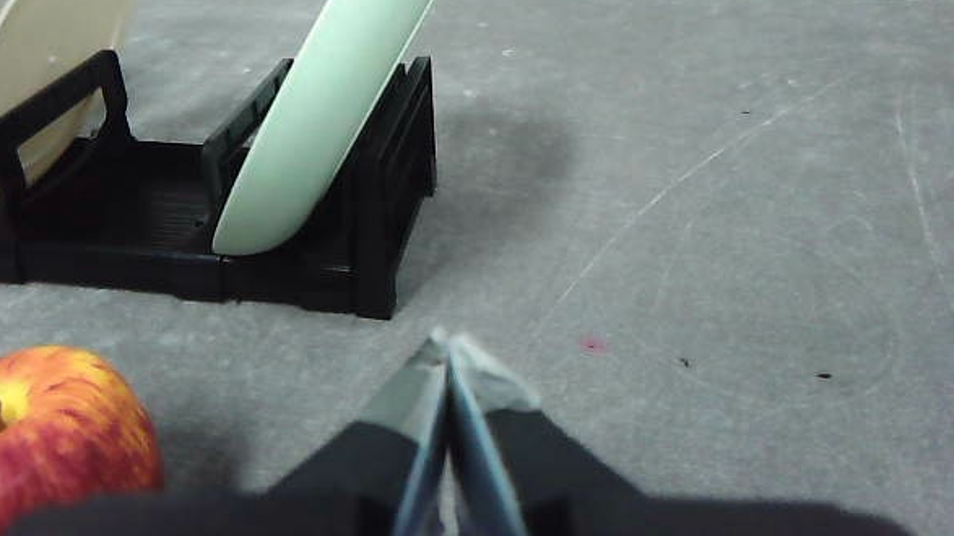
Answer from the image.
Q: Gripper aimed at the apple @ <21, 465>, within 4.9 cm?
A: No.
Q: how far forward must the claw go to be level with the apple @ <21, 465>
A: 3.3 cm.
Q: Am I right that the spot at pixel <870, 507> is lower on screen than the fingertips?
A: Yes.
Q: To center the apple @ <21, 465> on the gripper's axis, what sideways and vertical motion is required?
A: Left by 10.7 cm / down by 5.3 cm.
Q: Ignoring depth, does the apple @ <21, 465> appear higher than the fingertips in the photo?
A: No.
